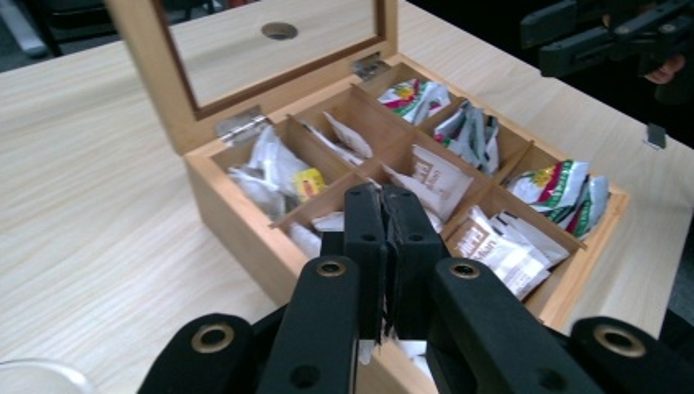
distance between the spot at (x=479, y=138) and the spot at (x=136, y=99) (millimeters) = 334
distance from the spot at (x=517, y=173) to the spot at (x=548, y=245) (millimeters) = 80
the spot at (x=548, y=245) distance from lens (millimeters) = 238
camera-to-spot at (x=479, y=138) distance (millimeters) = 272
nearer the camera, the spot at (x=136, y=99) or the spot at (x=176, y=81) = spot at (x=176, y=81)
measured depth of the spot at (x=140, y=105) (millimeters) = 358
